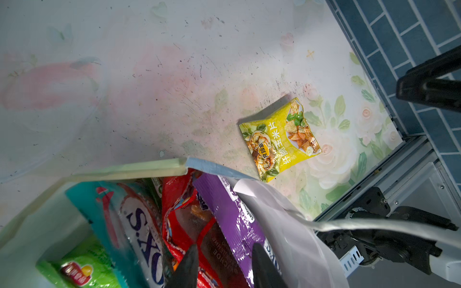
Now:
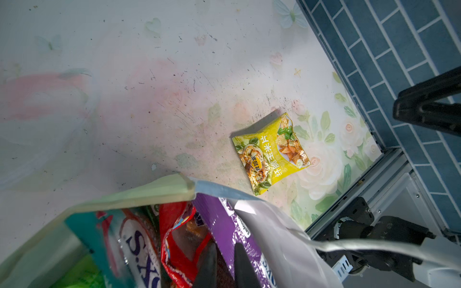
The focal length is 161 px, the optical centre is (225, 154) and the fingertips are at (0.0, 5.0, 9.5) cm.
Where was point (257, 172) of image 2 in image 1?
[264, 159]
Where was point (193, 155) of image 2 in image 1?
[200, 142]
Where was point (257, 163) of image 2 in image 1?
[265, 150]
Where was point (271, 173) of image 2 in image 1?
[279, 160]
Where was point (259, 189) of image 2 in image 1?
[266, 177]
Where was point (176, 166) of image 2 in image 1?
[183, 153]
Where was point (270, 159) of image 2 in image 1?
[279, 146]
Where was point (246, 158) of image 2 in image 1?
[253, 145]
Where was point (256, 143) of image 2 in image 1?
[263, 129]
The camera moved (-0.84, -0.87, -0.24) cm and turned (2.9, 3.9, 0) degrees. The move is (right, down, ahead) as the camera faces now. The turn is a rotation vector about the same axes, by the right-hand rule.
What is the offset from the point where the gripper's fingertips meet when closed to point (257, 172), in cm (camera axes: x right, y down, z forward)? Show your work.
Same point in image 1: (264, 159)
Lens distortion: small
Corrected for the turn = (264, 159) rotated by (-2.9, -3.9, 0) degrees = (253, 167)
Parallax in y = 167 - 172 = -5 px, too small to triangulate
Depth ≈ 33.9 cm
Right of the camera ≈ 6.7 cm
Down from the camera ≈ 3.6 cm
Offset = (right, down, depth) - fingertips = (6.7, 3.6, 33.9) - (0.0, 5.0, 9.5) = (6.7, -1.4, 24.4) cm
Between the fingers? no
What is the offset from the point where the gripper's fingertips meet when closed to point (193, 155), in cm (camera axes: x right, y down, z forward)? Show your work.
Same point in image 1: (200, 142)
Lens distortion: small
Corrected for the turn = (200, 142) rotated by (-2.9, -3.9, 0) degrees = (189, 150)
Parallax in y = 150 - 155 = -5 px, too small to triangulate
Depth ≈ 33.5 cm
Right of the camera ≈ -6.5 cm
Down from the camera ≈ 0.2 cm
Offset = (right, down, depth) - fingertips = (-6.5, 0.2, 33.5) - (0.0, 5.0, 9.5) = (-6.5, -4.8, 24.0) cm
Between the fingers? no
